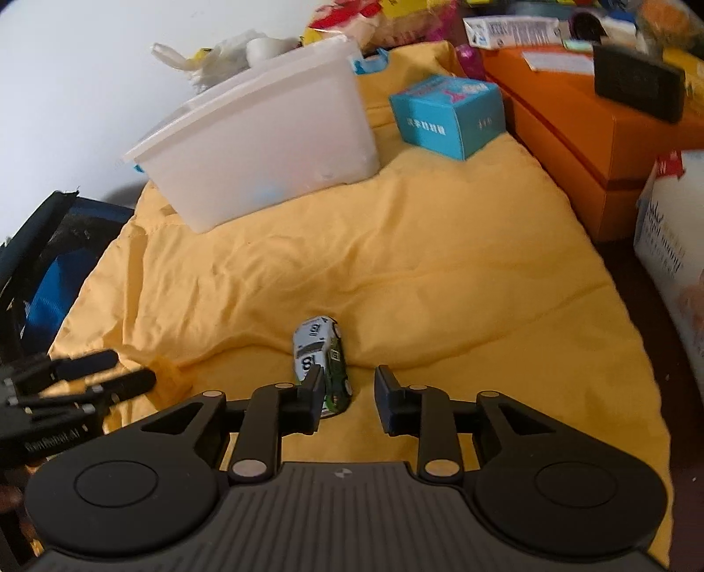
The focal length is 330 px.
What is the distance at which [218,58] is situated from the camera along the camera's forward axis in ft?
1.640

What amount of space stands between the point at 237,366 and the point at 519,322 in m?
0.183

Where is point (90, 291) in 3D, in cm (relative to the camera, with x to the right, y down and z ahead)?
(-38.7, -0.6, 38.1)

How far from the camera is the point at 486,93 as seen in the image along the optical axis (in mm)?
266

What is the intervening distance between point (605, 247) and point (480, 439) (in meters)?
0.204

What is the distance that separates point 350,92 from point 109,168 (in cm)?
101.2

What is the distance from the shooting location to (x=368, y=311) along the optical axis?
0.688 ft

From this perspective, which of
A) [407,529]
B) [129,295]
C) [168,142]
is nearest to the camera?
[407,529]

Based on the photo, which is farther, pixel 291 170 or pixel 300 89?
pixel 291 170

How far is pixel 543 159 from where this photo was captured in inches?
10.01

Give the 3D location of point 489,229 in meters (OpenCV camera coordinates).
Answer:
(0.100, -0.047, 0.215)

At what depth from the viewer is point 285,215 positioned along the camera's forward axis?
0.323 m

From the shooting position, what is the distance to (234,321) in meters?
0.247

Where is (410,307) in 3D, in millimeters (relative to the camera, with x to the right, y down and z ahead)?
(38, 7, 200)

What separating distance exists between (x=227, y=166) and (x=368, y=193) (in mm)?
147

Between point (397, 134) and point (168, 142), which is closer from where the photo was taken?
point (168, 142)

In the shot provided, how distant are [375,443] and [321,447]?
0.030 m

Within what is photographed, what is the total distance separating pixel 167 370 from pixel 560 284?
0.889ft

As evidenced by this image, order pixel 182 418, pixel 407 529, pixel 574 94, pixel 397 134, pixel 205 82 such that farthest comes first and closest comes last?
pixel 205 82
pixel 397 134
pixel 574 94
pixel 182 418
pixel 407 529

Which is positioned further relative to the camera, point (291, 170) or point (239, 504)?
point (291, 170)

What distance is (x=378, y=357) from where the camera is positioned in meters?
0.184

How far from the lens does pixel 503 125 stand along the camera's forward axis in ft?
0.982

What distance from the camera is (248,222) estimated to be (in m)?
0.337
